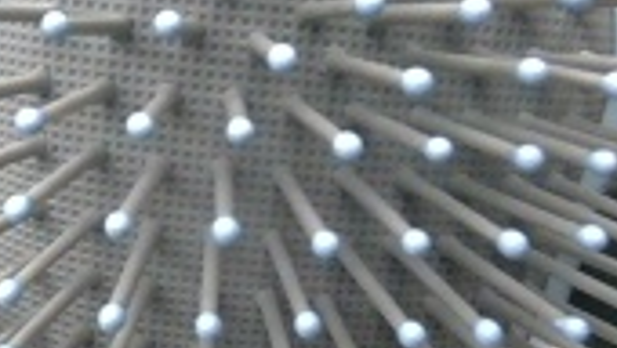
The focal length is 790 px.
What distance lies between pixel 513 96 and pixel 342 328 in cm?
3.1

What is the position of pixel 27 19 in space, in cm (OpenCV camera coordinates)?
(-3.1, -1.7, 8.4)

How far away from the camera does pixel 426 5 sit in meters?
0.081

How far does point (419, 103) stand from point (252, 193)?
0.021 meters

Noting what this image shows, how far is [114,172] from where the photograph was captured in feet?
0.290

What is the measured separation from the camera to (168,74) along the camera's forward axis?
0.087 metres

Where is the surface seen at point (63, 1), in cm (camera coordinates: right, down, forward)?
(-2.8, -2.0, 8.6)

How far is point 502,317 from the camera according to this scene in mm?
93

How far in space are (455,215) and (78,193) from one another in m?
0.042

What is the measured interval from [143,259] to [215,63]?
0.077ft

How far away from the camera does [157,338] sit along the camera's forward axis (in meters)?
0.092

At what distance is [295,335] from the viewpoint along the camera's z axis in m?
0.092

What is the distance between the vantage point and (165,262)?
0.091 meters

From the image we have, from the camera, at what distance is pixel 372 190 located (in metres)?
0.088

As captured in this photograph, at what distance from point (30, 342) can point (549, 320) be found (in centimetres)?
5.8

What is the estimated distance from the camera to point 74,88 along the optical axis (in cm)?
8.6

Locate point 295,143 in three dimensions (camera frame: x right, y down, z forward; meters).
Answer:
(-0.002, -0.003, 0.089)
